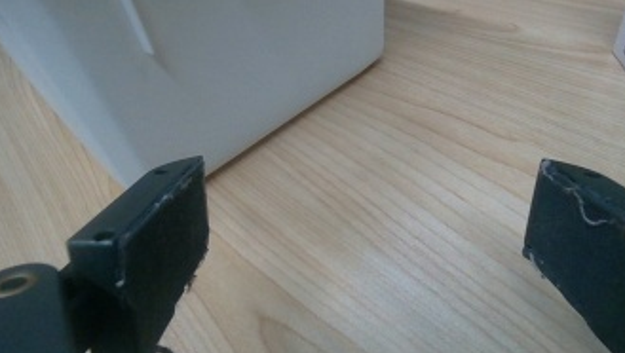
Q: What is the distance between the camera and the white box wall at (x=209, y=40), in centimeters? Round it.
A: 15
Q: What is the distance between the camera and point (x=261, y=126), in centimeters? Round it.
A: 19
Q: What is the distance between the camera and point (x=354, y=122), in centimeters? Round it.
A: 20
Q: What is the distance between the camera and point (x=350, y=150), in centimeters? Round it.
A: 19
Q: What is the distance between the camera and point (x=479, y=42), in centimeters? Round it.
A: 24
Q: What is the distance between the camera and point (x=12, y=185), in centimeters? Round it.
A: 20
